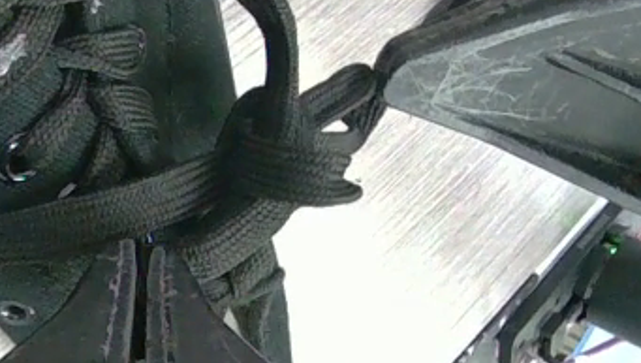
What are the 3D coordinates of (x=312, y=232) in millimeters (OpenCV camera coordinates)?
(-4, 18, 301)

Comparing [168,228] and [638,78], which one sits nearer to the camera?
[168,228]

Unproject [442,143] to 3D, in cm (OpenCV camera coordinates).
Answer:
(4.9, -1.6, 35.7)

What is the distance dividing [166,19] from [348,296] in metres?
0.205

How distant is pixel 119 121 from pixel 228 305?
0.172 feet

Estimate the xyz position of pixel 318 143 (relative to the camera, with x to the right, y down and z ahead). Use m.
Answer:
(-0.001, -0.007, 0.158)

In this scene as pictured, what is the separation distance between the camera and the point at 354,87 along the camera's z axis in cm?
18.6

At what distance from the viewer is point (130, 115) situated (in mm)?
144

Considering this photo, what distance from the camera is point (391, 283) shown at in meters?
0.370

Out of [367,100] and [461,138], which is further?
[461,138]

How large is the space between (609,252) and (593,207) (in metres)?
0.030

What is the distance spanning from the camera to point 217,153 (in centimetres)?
15.4

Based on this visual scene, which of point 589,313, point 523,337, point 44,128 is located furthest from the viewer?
point 589,313

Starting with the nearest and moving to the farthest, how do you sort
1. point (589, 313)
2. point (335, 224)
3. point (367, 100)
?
point (367, 100) < point (335, 224) < point (589, 313)

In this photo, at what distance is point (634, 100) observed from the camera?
20.0 cm

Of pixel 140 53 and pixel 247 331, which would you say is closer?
pixel 140 53

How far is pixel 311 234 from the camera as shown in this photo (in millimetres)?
302

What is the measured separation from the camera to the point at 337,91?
182mm

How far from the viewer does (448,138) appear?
1.177ft

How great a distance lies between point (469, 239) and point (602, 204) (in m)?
0.182

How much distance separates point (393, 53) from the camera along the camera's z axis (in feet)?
0.619

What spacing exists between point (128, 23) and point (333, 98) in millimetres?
51
